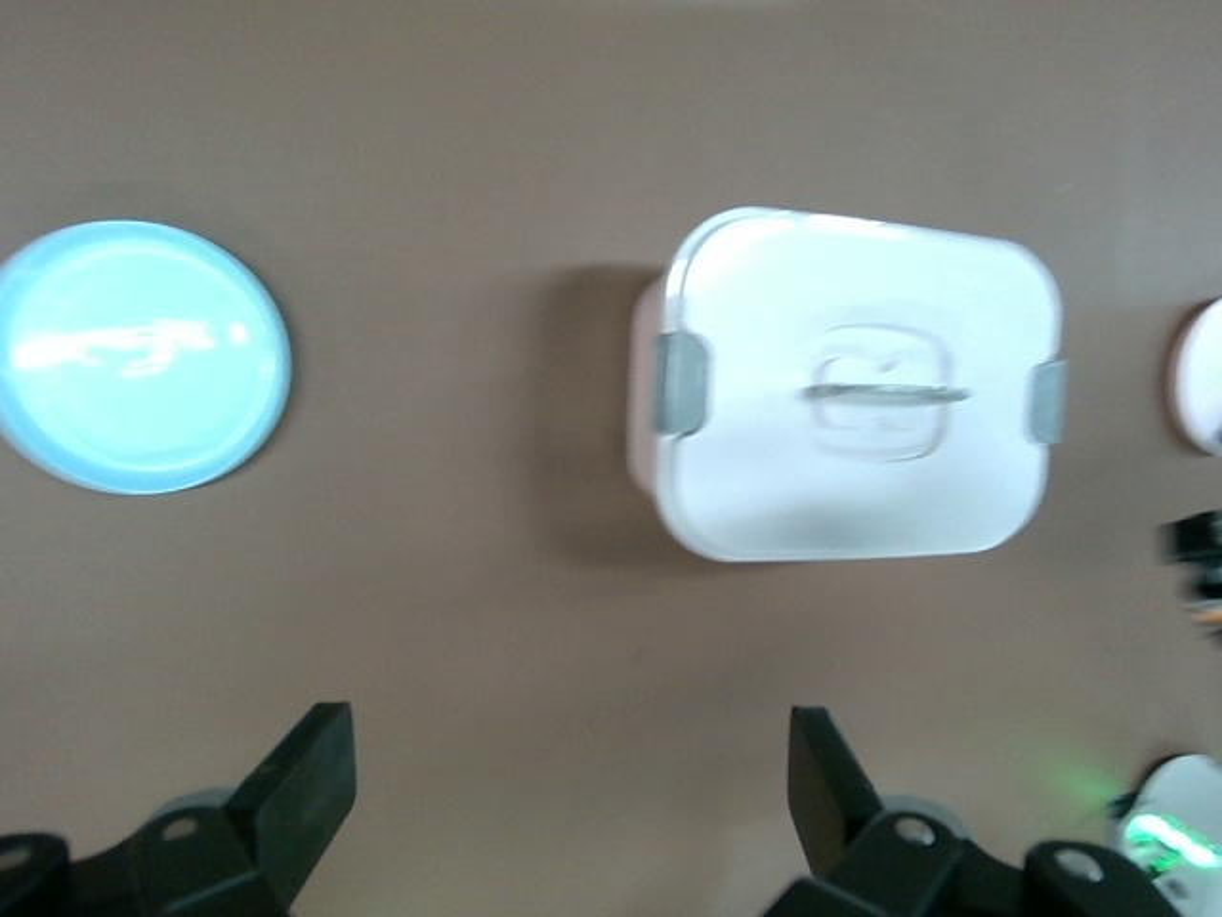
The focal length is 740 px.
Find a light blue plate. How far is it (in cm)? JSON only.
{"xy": [146, 367], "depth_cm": 51.2}
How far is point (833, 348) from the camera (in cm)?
51.3
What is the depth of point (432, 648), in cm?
60.4
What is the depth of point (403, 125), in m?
0.552
